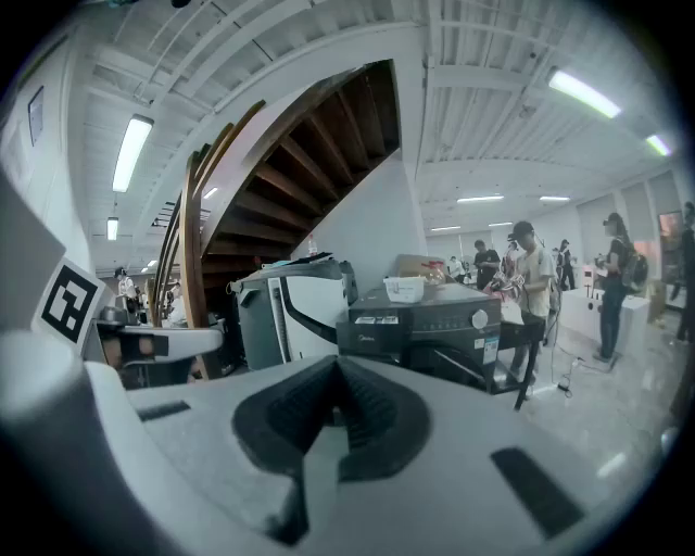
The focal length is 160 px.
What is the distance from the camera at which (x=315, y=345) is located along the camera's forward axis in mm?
830

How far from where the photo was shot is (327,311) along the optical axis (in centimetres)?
85.1

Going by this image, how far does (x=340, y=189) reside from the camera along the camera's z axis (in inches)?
74.18

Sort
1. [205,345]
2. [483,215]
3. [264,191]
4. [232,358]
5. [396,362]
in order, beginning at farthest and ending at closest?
1. [483,215]
2. [232,358]
3. [264,191]
4. [396,362]
5. [205,345]

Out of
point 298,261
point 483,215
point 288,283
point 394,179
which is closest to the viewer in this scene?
point 288,283

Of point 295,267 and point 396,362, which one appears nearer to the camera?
point 396,362

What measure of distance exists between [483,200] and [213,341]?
4898 mm

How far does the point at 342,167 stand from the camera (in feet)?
4.87

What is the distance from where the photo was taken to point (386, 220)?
1.89 meters

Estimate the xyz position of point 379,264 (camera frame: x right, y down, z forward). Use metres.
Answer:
(0.442, -0.158, 1.953)

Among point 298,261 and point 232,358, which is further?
point 232,358

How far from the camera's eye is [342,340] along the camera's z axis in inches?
19.63

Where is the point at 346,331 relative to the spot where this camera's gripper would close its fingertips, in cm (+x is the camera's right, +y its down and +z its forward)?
(1.9, 11.5, 38.6)

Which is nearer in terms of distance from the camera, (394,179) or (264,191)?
(264,191)

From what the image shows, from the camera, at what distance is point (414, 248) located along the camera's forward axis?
1880 millimetres

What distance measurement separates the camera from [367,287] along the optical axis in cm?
200.4

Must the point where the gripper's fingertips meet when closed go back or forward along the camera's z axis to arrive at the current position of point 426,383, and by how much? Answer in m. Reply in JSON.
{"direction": "back", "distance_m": 0.040}

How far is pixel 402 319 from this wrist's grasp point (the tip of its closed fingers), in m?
0.52

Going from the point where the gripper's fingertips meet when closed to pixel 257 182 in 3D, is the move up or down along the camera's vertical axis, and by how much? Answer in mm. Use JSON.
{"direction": "up", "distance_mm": 783}

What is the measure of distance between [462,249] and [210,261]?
5626 mm

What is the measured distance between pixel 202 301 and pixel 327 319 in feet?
3.69

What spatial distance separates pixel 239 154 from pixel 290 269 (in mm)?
1008

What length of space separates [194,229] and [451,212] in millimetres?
5091

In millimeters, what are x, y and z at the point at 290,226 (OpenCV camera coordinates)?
(-598, -582, 1778)

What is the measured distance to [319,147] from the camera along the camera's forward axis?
1.16m

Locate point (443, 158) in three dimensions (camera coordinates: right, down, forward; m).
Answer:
(1.568, -1.864, 1.986)

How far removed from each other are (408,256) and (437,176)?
204.6 cm
